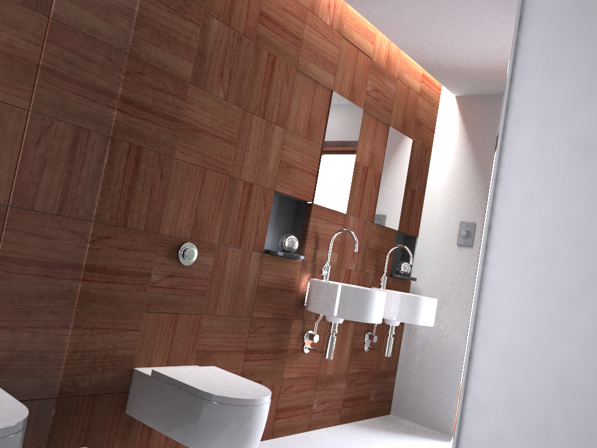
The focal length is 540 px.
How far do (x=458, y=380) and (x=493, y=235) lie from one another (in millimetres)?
290

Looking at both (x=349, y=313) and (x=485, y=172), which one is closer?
(x=485, y=172)

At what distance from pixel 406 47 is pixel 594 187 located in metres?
0.52

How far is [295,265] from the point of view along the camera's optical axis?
1342 mm

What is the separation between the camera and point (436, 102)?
46.0 inches

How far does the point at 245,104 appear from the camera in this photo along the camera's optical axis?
156 cm

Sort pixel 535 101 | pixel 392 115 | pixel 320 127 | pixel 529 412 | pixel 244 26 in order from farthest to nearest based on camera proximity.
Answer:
pixel 244 26, pixel 320 127, pixel 392 115, pixel 535 101, pixel 529 412

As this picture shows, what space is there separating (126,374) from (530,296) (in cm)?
124

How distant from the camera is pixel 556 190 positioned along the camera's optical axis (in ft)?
3.30

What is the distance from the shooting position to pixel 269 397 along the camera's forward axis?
132 cm

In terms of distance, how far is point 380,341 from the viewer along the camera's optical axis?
45.6 inches

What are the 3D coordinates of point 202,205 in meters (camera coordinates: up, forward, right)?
(0.06, 1.60, -0.28)

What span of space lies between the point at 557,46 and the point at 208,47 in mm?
1055

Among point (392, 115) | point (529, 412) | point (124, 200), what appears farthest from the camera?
point (124, 200)

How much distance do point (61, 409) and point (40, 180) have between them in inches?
31.3

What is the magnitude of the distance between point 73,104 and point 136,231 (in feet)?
1.67

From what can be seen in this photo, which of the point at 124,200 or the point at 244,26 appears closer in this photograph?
the point at 244,26

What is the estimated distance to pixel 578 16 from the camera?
1032mm

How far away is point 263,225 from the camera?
4.70ft

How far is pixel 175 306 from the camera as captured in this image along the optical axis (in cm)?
160

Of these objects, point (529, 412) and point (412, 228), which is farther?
point (412, 228)

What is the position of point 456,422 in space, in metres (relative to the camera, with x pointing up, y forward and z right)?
(-0.38, 1.03, 0.30)

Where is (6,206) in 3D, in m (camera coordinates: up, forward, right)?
(0.06, 1.74, -0.94)
